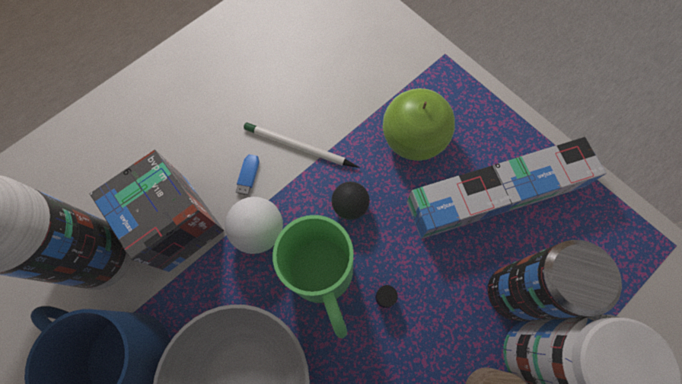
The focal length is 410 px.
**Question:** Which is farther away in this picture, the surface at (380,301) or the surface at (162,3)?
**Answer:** surface at (162,3)

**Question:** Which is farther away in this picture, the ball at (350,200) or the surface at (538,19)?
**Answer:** surface at (538,19)

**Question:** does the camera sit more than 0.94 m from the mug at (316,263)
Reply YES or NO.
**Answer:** NO

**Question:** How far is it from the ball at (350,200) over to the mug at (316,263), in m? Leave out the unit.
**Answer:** 0.075

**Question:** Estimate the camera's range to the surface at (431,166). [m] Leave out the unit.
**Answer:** 0.454

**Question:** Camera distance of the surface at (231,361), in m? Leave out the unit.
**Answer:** 0.390

